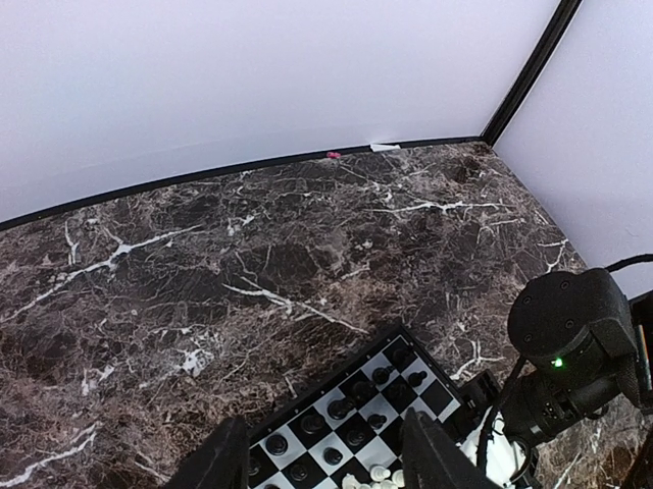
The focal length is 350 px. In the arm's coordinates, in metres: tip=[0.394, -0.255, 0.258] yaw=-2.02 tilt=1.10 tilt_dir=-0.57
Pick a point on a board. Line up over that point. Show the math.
Board: pixel (293, 445)
Going straight down, the gripper lands at: (262, 463)
Error right in the picture ≈ 0.026 m
Error up in the picture ≈ 0.017 m
Picture right, in the arm's axes = (cos(yaw), sin(yaw)) = (cos(-2.02), sin(-2.02)) = (-0.434, -0.901)
Picture up, in the arm's axes = (-sin(yaw), cos(yaw)) = (0.901, -0.434)
Move = error right × picture right + error up × picture up = 0.026 × (-0.434, -0.901) + 0.017 × (0.901, -0.434) = (0.004, -0.031) m
Target = tip + move = (0.394, -0.255) + (0.004, -0.031) = (0.398, -0.286) m
Distance to move = √(0.004² + (-0.031)²) = 0.031 m
Lined up to begin with (within 0.02 m)? 0.031 ≥ 0.02, so no
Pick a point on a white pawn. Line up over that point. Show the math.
White pawn: pixel (380, 473)
Going straight down, the gripper lands at: (262, 463)
Error right in the picture ≈ 0.106 m
Error up in the picture ≈ -0.011 m
Picture right, in the arm's axes = (cos(yaw), sin(yaw)) = (cos(-2.02), sin(-2.02)) = (-0.434, -0.901)
Picture up, in the arm's axes = (-sin(yaw), cos(yaw)) = (0.901, -0.434)
Move = error right × picture right + error up × picture up = 0.106 × (-0.434, -0.901) + (-0.011) × (0.901, -0.434) = (-0.056, -0.091) m
Target = tip + move = (0.394, -0.255) + (-0.056, -0.091) = (0.338, -0.346) m
Distance to move = √((-0.056)² + (-0.091)²) = 0.107 m
Lined up to begin with (within 0.02 m)? 0.107 ≥ 0.02, so no
